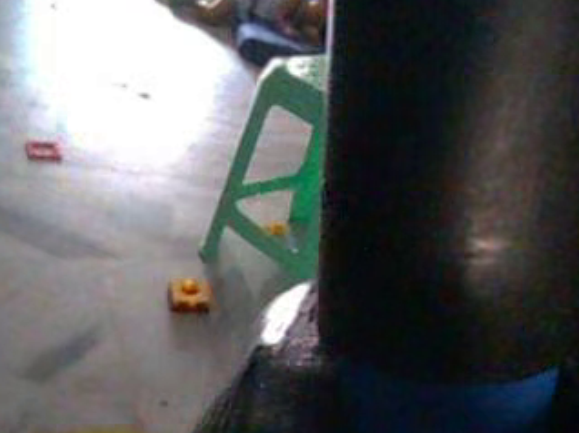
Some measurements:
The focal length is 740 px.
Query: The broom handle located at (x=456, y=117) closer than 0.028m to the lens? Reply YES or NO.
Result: NO
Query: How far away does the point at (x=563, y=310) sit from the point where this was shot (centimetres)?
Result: 6.1
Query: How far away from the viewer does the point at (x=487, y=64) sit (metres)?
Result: 0.056
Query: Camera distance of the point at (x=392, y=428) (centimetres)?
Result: 6.3
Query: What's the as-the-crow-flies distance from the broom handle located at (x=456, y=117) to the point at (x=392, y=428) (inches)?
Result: 1.1
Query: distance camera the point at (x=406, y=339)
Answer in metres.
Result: 0.061
